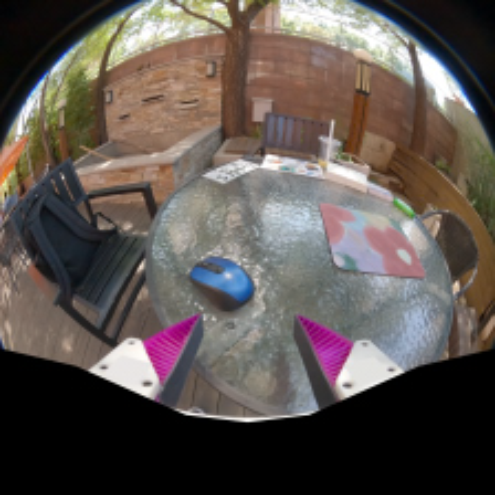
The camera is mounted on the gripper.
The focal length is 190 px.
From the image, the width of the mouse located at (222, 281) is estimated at 5 centimetres.
